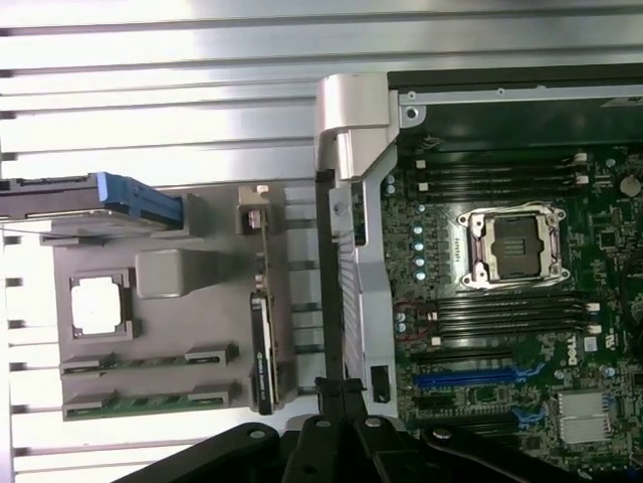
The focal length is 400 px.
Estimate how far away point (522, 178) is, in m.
0.366
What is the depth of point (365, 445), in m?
0.097
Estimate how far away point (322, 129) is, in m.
0.222
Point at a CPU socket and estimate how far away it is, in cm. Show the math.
Location: (514, 240)
Opposite edges: (470, 249), (558, 243)
Size in the image = √((558 − 470)² + (249 − 243)²) = 88 px
Real size ≈ 8.3 cm
Distance = focal length × real size / size in the image = 400 × 8.3 / 88 = 37.7 cm
